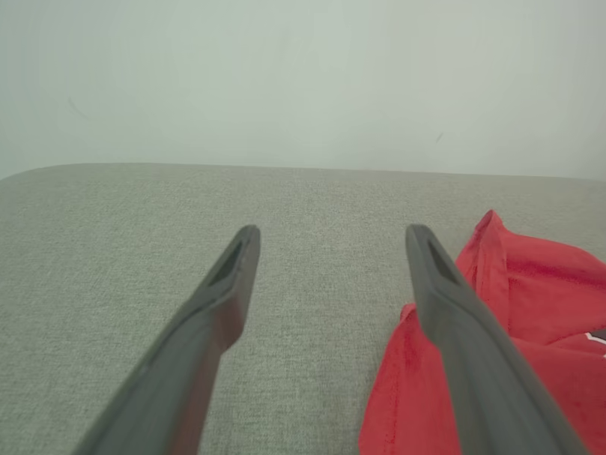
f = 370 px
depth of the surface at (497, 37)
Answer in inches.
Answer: about 21 inches
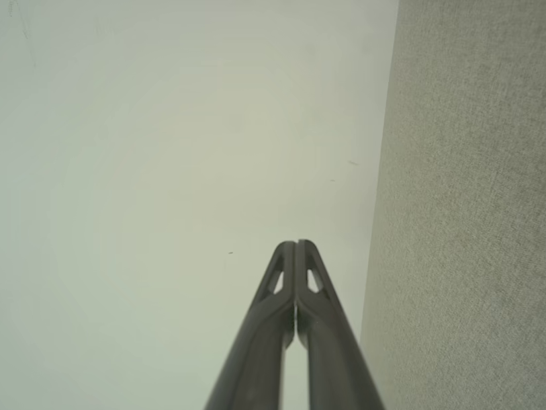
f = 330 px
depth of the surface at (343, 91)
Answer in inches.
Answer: about 21 inches
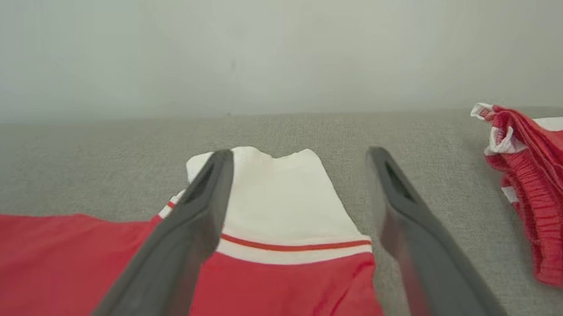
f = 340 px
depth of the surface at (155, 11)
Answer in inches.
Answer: about 19 inches
